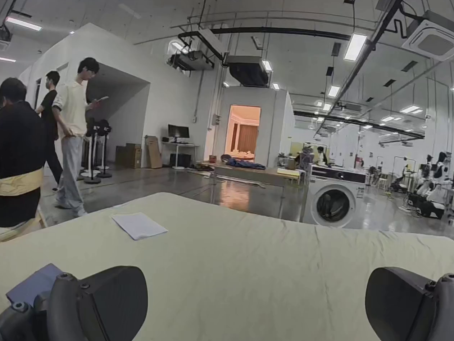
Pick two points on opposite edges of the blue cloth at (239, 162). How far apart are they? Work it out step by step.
Real size ≈ 38.7 cm
Edges: (227, 160), (264, 168)
Size in the image = √((264 − 227)² + (168 − 160)²) = 38 px
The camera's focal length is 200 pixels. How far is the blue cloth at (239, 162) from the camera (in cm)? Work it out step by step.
Distance from the camera = focal length × real size / size in the image = 200 × 38.7 / 38 = 203.7 cm
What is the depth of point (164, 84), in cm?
524.4
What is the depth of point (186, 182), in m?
4.33
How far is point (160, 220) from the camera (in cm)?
81.6
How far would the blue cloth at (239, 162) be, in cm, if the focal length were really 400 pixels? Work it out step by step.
Distance from the camera = focal length × real size / size in the image = 400 × 38.7 / 38 = 407.4 cm
